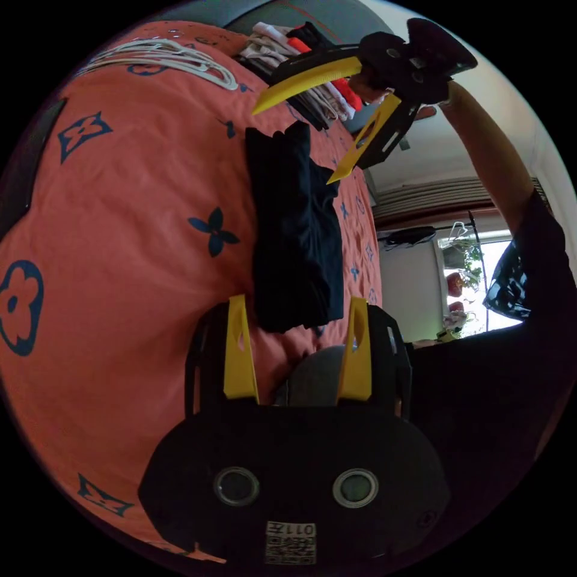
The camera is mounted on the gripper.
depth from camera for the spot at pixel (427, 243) Its depth is about 1.41 metres.
